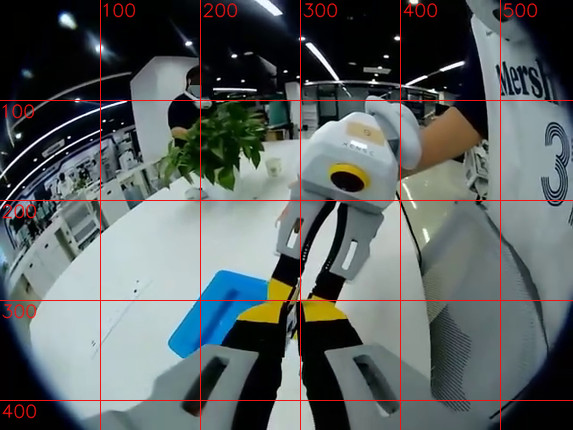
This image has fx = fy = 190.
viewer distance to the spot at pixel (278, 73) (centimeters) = 156.2
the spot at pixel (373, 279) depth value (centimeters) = 31.3
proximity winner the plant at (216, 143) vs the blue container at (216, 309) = blue container
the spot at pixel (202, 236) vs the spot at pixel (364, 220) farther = spot at pixel (202, 236)
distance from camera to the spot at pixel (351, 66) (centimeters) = 410.5
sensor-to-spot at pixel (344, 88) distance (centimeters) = 489.1
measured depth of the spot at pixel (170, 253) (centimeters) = 42.9
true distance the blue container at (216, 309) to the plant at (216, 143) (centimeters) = 42.8
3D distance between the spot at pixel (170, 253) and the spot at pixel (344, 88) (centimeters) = 647.5
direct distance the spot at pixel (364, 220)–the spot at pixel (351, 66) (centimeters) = 621.2
